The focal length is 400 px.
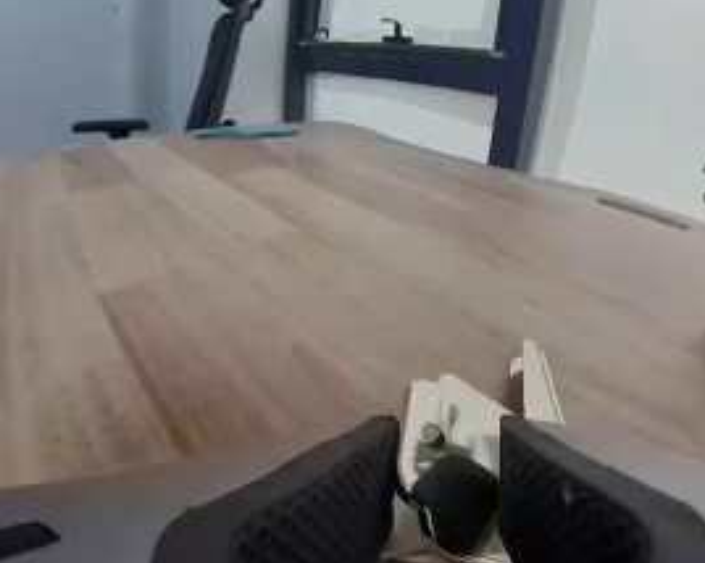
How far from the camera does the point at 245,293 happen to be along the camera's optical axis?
0.787ft

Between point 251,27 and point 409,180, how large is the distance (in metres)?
1.094

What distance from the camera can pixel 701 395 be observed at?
6.05 inches

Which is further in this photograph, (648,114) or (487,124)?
(487,124)

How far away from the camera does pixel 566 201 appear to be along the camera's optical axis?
16.70 inches

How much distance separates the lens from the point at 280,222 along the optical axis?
33.6 centimetres

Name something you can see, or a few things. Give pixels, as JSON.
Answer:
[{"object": "wire ring", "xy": [459, 464]}]

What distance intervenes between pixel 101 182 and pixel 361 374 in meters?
0.409

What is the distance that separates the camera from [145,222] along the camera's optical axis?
0.331m

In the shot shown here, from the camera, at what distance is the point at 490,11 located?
785 millimetres

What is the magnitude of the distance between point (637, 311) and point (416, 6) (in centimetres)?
107.1

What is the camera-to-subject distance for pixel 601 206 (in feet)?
1.362

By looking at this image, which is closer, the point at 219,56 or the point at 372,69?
the point at 219,56

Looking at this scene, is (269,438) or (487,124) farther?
(487,124)

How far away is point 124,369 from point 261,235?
15.8cm

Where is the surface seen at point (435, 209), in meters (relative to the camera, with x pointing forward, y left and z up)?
(0.379, -0.081, 0.071)

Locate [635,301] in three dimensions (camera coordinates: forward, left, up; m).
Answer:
(0.234, -0.195, -0.019)

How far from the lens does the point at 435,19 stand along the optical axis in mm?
913
